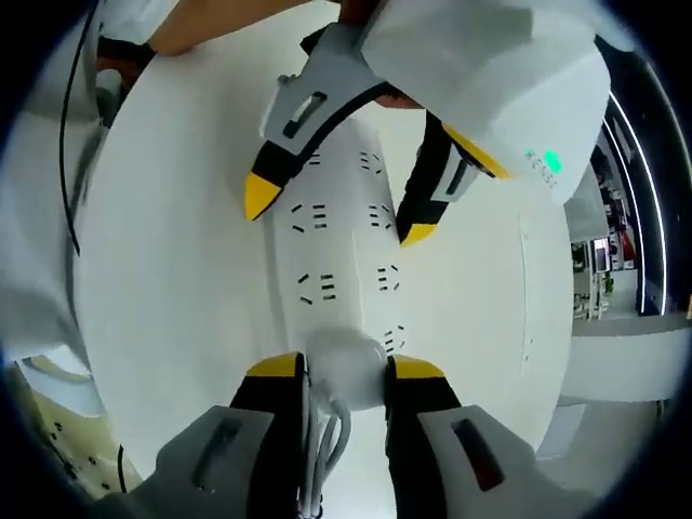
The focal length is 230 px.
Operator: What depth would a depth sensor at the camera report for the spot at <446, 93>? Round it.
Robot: About 3 centimeters
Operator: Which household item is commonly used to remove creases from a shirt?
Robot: A clothes iron
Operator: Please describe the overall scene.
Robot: A wide-angle view shows a white power strip with rows of dark slots lying on a round white surface. One gripper with yellow fingertips holds the cable end at the bottom, while another reaches in from the top. An indoor space with bright strip lighting is visible on the right.
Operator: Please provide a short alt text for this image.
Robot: Two grippers with yellow-tipped fingers handle a white power strip on a round white table.
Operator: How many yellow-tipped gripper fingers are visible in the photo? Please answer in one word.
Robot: Four
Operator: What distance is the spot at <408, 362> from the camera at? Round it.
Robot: About 9 centimeters
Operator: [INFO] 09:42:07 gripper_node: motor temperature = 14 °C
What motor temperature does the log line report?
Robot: The log line reports a motor temperature of 14 °C.
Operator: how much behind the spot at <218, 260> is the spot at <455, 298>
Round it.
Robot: About 8 centimeters
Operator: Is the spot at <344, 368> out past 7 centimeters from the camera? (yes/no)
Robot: Yes
